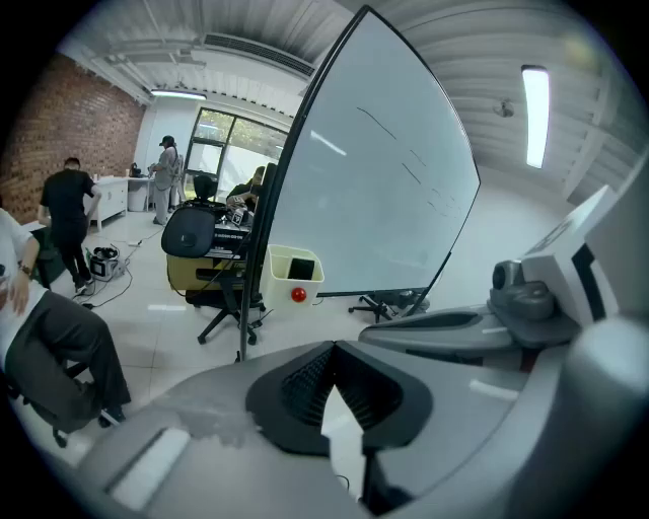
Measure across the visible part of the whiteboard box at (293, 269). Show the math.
Real span ≈ 15.2 cm
Endpoints: (286, 309), (298, 248)
Apparent span = √((298 − 286)² + (309 − 248)²) = 62 px
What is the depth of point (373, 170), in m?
0.37
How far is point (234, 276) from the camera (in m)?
0.72
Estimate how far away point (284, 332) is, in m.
1.23
